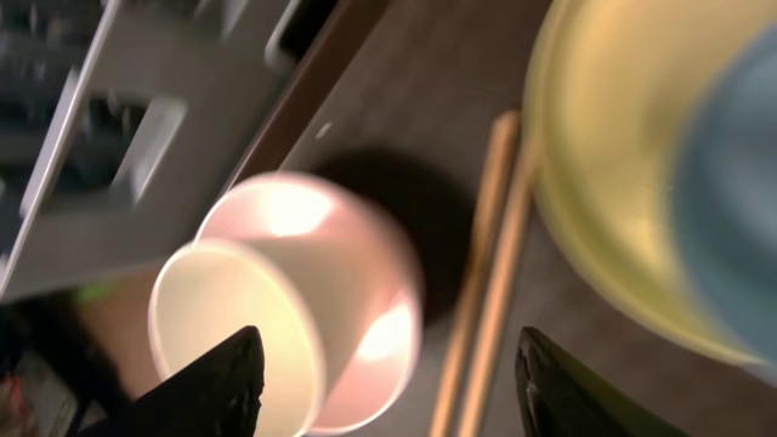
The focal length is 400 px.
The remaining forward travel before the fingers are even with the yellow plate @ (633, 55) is 9.6cm.
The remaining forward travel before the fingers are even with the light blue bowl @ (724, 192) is 7.1cm.
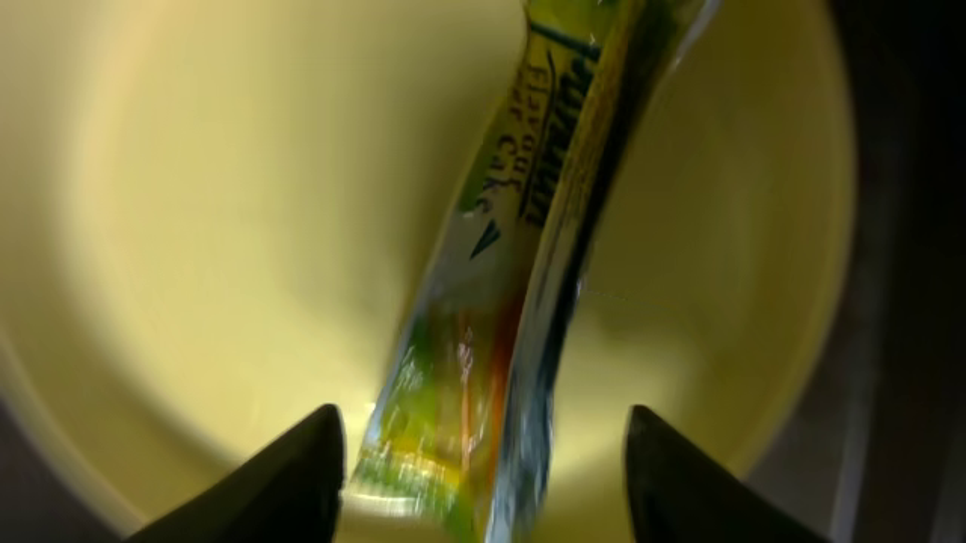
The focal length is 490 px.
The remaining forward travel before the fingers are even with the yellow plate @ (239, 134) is 5.6cm.
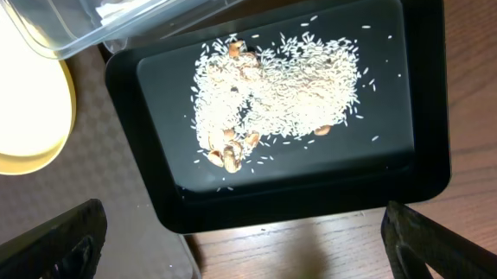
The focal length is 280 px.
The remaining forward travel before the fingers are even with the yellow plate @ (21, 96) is 21.1cm.
